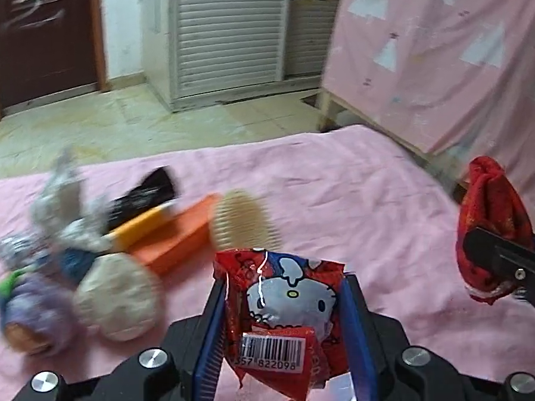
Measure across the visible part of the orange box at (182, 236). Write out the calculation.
Real size ≈ 3.1 cm
Edge pixels: (172, 220), (194, 254)
Size in pixels = √((194 - 172)² + (254 - 220)²) = 40 px
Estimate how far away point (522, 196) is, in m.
1.149
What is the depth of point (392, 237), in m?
0.316
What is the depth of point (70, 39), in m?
1.941
